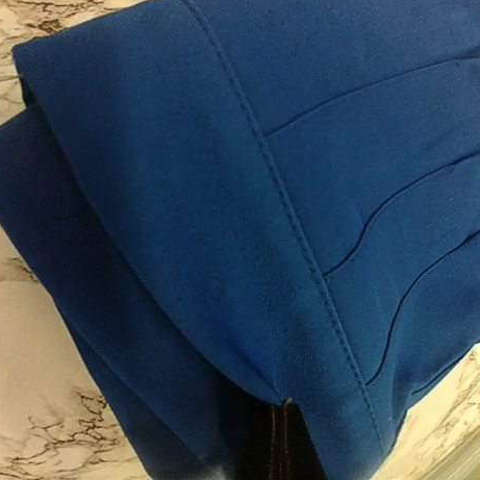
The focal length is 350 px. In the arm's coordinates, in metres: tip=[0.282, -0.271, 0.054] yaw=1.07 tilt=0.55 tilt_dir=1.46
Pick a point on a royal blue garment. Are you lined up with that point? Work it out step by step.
Royal blue garment: pixel (274, 191)
Going straight down, the gripper lands at: (224, 353)
Offset right in the picture ≈ 0.020 m
Offset up in the picture ≈ 0.061 m
Picture right, in the arm's axes = (cos(yaw), sin(yaw)) = (cos(1.07), sin(1.07)) = (0.480, 0.877)
Picture up, in the arm's axes = (-sin(yaw), cos(yaw)) = (-0.877, 0.480)
Move = offset right * picture right + offset up * picture up = 0.020 * (0.480, 0.877) + 0.061 * (-0.877, 0.480) = (-0.044, 0.047) m
New position = tip + move = (0.282, -0.271) + (-0.044, 0.047) = (0.238, -0.224) m
Length of the move = sqrt((-0.044)^2 + 0.047^2) = 0.064 m
Lined up (within 0.02 m)? 0.064 >= 0.02, so no
